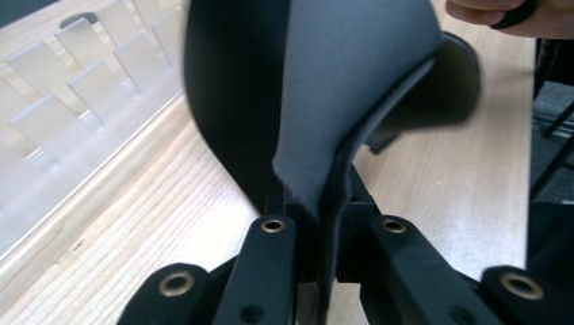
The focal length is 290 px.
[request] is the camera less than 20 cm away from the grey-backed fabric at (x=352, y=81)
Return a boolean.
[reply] True
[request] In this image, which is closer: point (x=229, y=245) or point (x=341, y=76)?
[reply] point (x=341, y=76)
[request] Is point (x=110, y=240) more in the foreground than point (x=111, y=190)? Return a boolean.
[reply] True
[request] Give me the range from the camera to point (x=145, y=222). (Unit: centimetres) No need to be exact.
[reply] 22
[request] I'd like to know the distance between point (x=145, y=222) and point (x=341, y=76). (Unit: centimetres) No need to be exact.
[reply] 21
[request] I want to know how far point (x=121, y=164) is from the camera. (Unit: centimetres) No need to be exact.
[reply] 26
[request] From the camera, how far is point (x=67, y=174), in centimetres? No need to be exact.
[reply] 23
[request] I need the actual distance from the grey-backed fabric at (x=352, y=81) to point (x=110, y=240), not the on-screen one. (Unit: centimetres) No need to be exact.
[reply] 21
